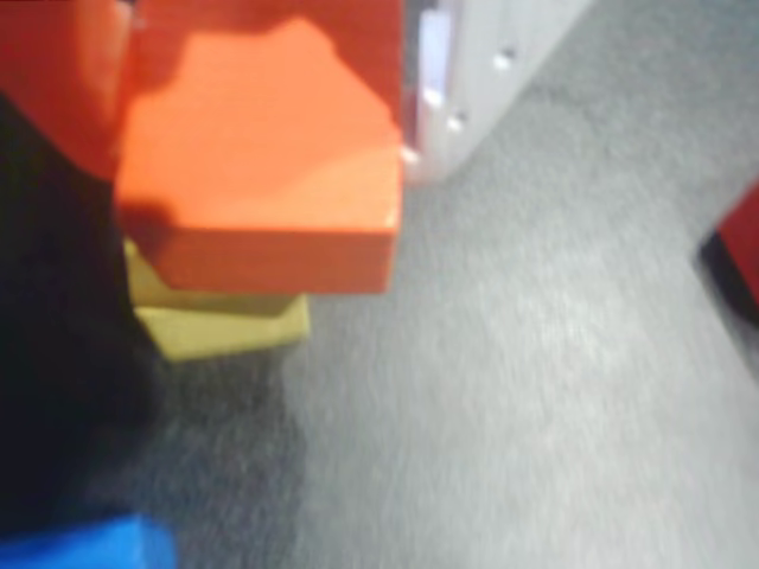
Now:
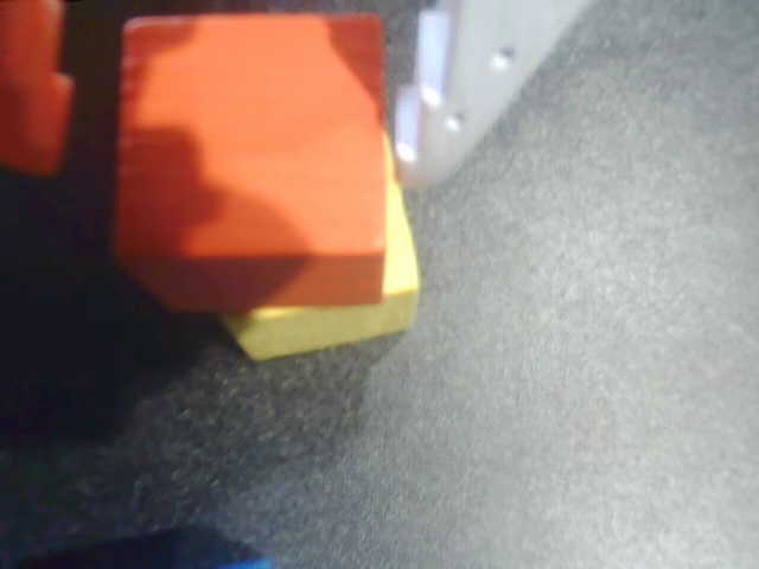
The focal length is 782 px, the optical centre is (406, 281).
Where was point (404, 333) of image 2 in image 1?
[301, 344]
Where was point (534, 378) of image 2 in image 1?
[417, 385]
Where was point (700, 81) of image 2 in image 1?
[581, 131]
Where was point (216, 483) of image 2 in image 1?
[126, 469]
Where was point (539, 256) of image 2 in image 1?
[427, 279]
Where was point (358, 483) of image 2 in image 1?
[254, 473]
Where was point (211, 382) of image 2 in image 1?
[128, 379]
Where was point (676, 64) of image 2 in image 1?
[560, 116]
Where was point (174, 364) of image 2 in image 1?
[96, 363]
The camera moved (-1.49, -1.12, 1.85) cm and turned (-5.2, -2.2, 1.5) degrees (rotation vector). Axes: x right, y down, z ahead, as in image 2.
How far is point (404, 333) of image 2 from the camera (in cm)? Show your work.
Match in image 1: (301, 344)
Lens distortion: small
Corrected for the turn = (301, 344) rotated by (5.2, 2.2, -1.5) degrees = (332, 275)
Shift in x = 332 − 404 = -72 px
Pixels from centre = 332 − 406 = -74 px
Depth = (focal length × move right − pixels from centre × move ahead) ÷ shift = (782 × (-1.49) − (-74) × 1.85) ÷ (-72) = (-1165.18 − (-136.9)) ÷ (-72) = -1028.28 ÷ (-72) = 14.3 cm
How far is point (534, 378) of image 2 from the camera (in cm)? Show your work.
Match in image 1: (417, 385)
Lens distortion: small
Corrected for the turn = (417, 385) rotated by (5.2, 2.2, -1.5) degrees = (449, 313)
Shift in x = 449 − 534 = -85 px
Pixels from centre = 449 − 406 = 43 px
Depth = (focal length × move right − pixels from centre × move ahead) ÷ shift = (782 × (-1.49) − 43 × 1.85) ÷ (-85) = (-1165.18 − 79.55) ÷ (-85) = -1244.73 ÷ (-85) = 14.6 cm
